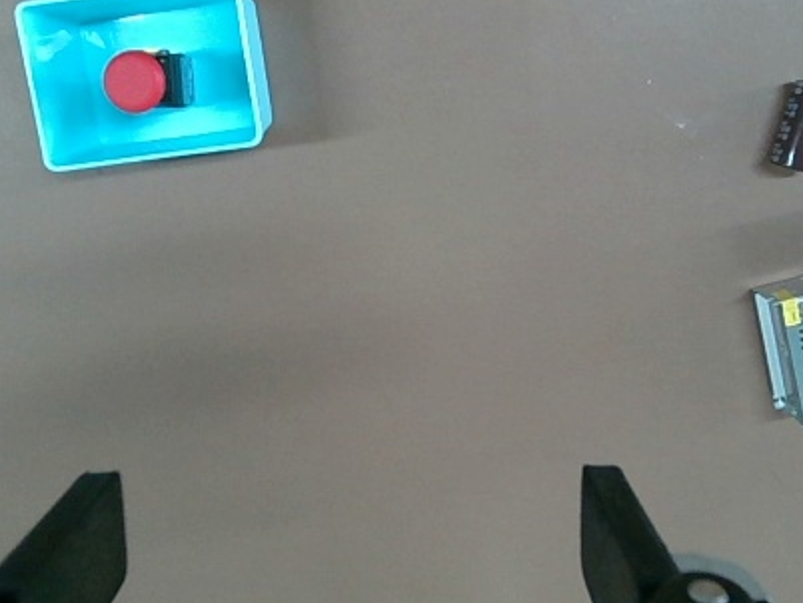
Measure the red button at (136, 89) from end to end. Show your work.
Actual size ≈ 3.8 cm
Edges: (124, 52), (144, 110)
Size in the image = √((144 − 124)² + (110 − 52)²) = 61 px
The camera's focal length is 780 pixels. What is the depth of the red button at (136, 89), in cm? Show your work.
Distance from the camera = focal length × actual size ÷ size in the image = 780 × 3.8 ÷ 61 = 48.6 cm
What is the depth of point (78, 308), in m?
0.58
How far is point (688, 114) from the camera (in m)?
0.55
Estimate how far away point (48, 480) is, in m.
0.61
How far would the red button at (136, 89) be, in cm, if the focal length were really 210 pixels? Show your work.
Distance from the camera = focal length × actual size ÷ size in the image = 210 × 3.8 ÷ 61 = 13.1 cm
